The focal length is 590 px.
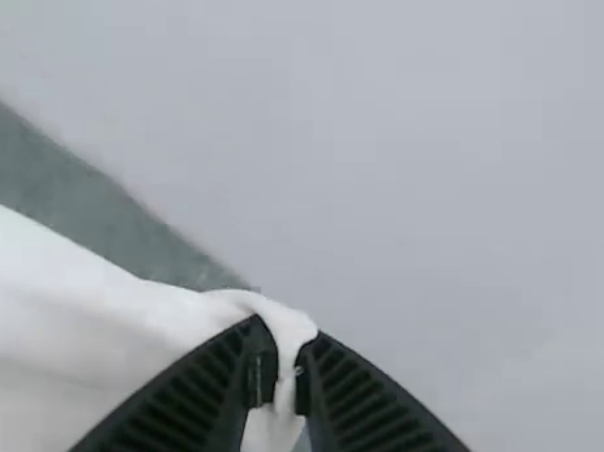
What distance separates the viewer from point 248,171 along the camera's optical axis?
0.45 meters

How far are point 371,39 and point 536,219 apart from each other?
0.20 m

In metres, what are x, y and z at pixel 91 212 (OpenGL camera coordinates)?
(-0.134, 0.008, -0.382)

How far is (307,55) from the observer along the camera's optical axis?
1.248 feet

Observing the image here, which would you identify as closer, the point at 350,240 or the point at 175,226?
the point at 175,226

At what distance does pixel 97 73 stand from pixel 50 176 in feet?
0.26

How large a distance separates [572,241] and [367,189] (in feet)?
0.55

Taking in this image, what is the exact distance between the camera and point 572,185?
16.52 inches

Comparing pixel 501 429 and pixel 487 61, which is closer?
pixel 487 61

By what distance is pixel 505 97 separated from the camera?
0.38 m

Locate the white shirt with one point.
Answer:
[25,302]

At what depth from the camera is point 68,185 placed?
37.8 cm

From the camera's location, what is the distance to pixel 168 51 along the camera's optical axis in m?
0.39

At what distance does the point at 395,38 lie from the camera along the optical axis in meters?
0.37

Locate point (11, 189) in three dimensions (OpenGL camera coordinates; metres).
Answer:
(-0.166, 0.021, -0.345)

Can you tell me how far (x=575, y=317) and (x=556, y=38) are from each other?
0.27 m

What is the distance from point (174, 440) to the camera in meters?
0.09

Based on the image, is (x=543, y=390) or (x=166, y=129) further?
(x=543, y=390)
